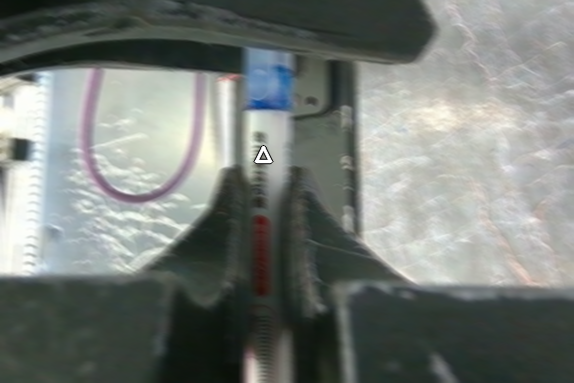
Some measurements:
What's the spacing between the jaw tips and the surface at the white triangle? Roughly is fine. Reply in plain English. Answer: Looks like 0.02 meters.
